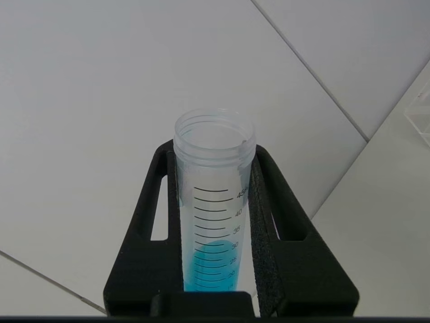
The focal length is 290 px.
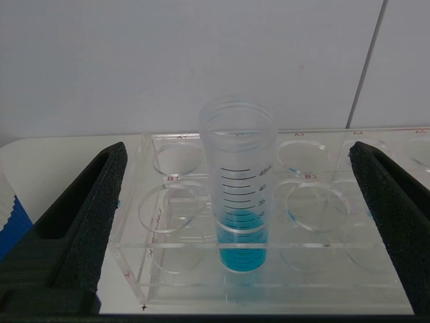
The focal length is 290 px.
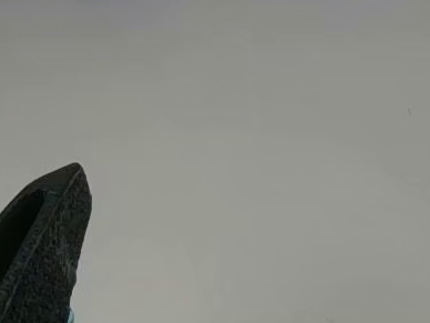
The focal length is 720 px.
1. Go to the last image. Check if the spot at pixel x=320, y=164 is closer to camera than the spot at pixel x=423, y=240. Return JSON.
{"estimate": false}
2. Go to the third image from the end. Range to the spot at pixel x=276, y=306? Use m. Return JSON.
{"estimate_m": 0.07}
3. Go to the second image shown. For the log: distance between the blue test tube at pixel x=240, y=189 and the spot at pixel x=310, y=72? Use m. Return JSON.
{"estimate_m": 0.19}
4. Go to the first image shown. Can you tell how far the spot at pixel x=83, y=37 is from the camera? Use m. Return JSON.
{"estimate_m": 0.29}
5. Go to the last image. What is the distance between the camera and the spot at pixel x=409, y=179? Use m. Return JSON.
{"estimate_m": 0.30}
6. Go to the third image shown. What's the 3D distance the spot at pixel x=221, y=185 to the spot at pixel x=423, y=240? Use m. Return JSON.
{"estimate_m": 0.09}
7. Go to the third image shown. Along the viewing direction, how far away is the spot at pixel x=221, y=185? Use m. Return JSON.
{"estimate_m": 0.32}
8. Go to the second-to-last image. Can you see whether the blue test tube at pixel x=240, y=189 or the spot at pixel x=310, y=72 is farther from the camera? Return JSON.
{"estimate": "spot at pixel x=310, y=72"}
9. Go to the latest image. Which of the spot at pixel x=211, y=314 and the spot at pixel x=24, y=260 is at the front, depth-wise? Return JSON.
{"estimate": "spot at pixel x=24, y=260"}
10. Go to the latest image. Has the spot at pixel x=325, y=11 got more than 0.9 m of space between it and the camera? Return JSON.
{"estimate": false}
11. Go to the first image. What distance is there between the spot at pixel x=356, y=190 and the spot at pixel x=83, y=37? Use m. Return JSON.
{"estimate_m": 0.39}
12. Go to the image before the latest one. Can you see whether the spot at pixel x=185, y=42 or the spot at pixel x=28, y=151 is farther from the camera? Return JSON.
{"estimate": "spot at pixel x=28, y=151"}
